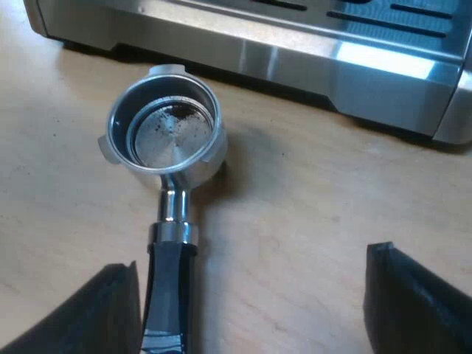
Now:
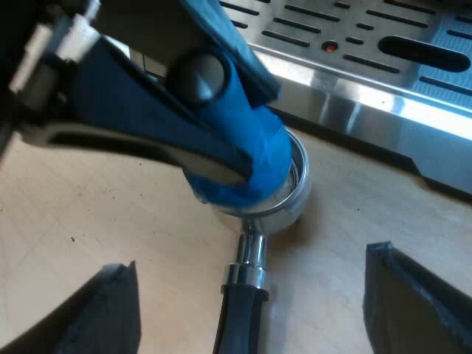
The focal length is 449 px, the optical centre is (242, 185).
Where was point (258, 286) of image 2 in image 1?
[185, 241]
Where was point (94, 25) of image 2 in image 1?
out of view
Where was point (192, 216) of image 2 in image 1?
[115, 182]
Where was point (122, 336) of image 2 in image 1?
on the gripper
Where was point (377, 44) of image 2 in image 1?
out of view
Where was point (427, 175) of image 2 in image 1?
[343, 110]
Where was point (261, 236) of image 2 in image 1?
[183, 191]
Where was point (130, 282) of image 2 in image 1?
on the gripper
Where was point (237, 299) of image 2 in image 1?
[164, 256]
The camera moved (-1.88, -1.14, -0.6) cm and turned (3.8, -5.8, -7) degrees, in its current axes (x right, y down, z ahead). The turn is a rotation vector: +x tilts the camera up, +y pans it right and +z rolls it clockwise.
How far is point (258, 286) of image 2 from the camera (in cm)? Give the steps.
In image 1: (185, 241)
Lens distortion: small
Without the rotation = (185, 241) rotated by (-3.8, 5.8, 7) degrees = (222, 266)
Disparity in x = 222 − 258 = -36 px
Pixels from centre = 222 − 242 = -20 px
Depth = (focal length × move right − pixels from centre × move ahead) / disparity = (449 × (-1.88) − (-20) × (-0.6)) / (-36) = (-844.12 − 12) / (-36) = -856.12 / (-36) = 23.8 cm
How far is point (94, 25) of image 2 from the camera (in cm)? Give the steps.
In image 1: out of view, so can't triangulate
Depth by eye ≈ 17.0 cm
